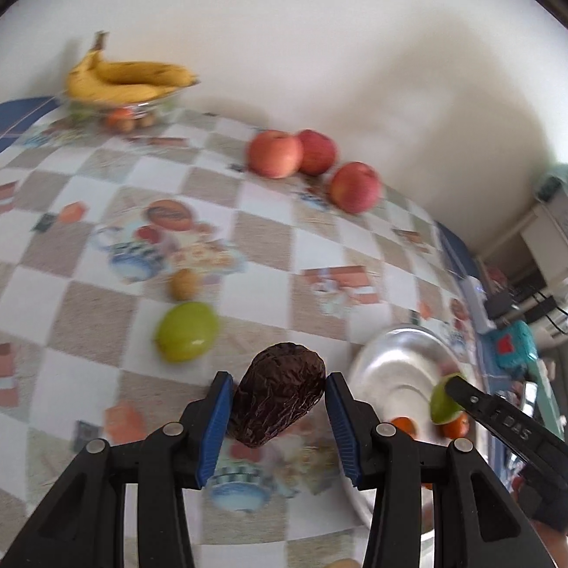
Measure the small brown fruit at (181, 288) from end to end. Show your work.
Physical size ≈ 2.7 cm
Endpoints: (174, 300), (193, 271)
Apparent size = √((193 - 174)² + (300 - 271)²) = 35 px
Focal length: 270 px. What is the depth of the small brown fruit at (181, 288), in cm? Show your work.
Depth = focal length · physical size / apparent size = 270 · 2.7 / 35 = 20.8 cm
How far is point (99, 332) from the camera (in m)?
0.167
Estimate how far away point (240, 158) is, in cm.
33.0
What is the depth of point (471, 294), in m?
0.419
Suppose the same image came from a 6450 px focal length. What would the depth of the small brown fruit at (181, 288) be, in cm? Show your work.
Depth = focal length · physical size / apparent size = 6450 · 2.7 / 35 = 497.6 cm
